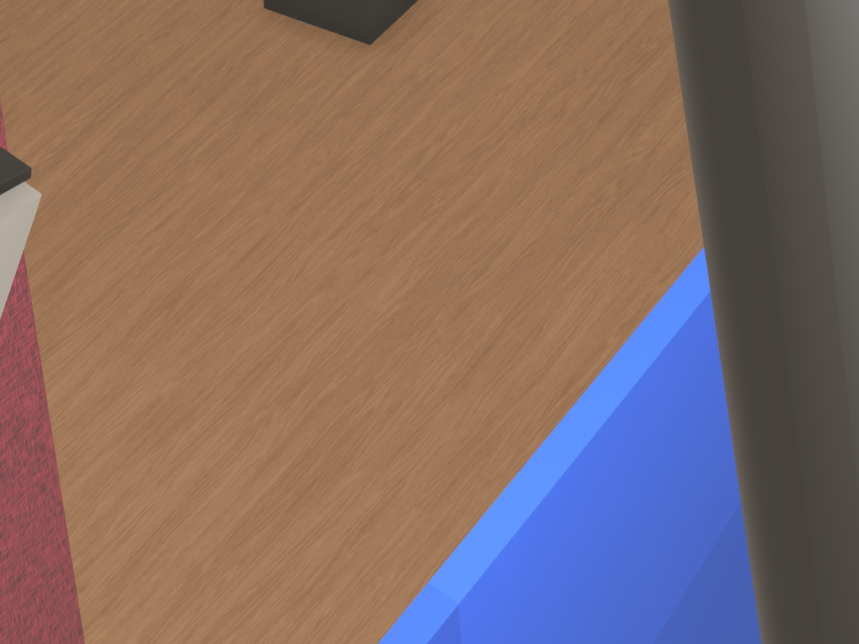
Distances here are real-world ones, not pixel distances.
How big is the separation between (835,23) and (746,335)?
0.400 feet

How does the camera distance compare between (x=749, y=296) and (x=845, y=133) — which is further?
(x=749, y=296)

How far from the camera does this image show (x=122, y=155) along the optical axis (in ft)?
10.503

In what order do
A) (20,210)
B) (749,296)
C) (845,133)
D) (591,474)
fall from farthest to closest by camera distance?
(591,474)
(20,210)
(749,296)
(845,133)

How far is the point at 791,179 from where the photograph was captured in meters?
0.749

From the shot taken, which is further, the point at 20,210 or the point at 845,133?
the point at 20,210

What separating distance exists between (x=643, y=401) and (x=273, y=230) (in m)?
1.746

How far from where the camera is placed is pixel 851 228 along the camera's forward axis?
0.758 meters

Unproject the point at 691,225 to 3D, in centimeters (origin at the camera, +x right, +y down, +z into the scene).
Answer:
(31.3, -11.6, 308.4)

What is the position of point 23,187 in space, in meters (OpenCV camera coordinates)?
(-0.159, -0.053, 1.011)

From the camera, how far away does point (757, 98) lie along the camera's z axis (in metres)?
0.734

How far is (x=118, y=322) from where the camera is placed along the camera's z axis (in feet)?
9.737

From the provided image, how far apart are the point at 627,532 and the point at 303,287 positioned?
1609 millimetres

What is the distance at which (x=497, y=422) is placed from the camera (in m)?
2.835

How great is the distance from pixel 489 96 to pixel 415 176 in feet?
0.611

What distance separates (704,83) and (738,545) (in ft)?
3.020

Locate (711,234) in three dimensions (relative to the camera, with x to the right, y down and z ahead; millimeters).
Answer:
(86, -27, 789)

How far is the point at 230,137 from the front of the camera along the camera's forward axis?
10.580ft

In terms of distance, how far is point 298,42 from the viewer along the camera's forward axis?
3.376 metres

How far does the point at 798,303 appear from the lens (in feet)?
2.551

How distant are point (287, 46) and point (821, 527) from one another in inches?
101.98

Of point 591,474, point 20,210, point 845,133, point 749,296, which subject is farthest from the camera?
point 591,474

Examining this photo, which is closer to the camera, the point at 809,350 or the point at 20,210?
the point at 809,350
